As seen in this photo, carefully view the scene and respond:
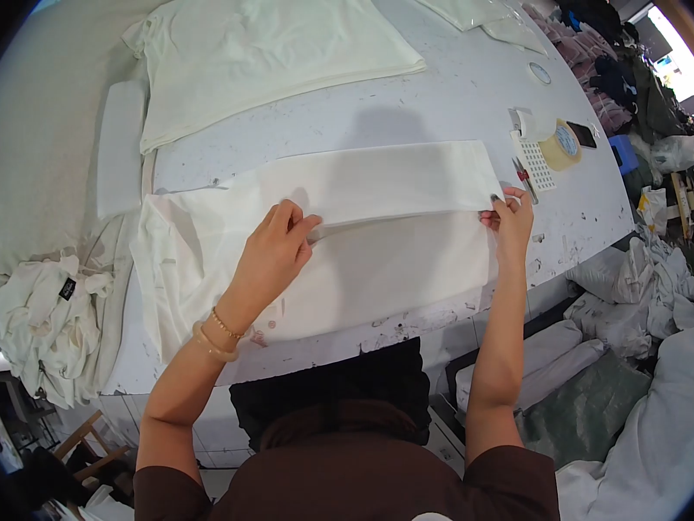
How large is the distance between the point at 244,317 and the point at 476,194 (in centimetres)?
39.2

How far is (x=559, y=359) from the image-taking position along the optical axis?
848 mm

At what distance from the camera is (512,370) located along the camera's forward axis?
310mm

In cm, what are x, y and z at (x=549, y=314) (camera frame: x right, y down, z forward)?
(115.5, 31.4, 117.7)

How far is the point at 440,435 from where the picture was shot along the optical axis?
785 millimetres

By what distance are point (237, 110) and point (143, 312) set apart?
384mm

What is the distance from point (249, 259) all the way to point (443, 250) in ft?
0.937

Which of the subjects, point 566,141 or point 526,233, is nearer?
point 526,233

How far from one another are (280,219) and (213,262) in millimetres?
153

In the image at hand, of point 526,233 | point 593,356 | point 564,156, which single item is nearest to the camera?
point 526,233

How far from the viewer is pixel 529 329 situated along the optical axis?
115.7 centimetres

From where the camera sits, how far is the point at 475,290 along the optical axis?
40.7 cm

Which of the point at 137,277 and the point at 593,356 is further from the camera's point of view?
the point at 593,356

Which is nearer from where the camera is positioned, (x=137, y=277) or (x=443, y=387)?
(x=137, y=277)

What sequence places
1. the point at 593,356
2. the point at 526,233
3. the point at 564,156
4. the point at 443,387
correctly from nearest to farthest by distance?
the point at 526,233 < the point at 564,156 < the point at 593,356 < the point at 443,387

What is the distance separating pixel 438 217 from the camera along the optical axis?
0.397 m

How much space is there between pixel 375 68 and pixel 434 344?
1152 mm

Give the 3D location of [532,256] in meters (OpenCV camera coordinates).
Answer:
(0.360, -0.008, 0.426)

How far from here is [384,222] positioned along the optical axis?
1.264 feet

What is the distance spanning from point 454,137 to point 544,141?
0.723 feet

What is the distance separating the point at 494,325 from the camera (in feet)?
1.105

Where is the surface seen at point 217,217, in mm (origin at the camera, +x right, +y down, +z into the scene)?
(-194, -64, 361)

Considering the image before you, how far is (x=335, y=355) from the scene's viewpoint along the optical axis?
0.382 m
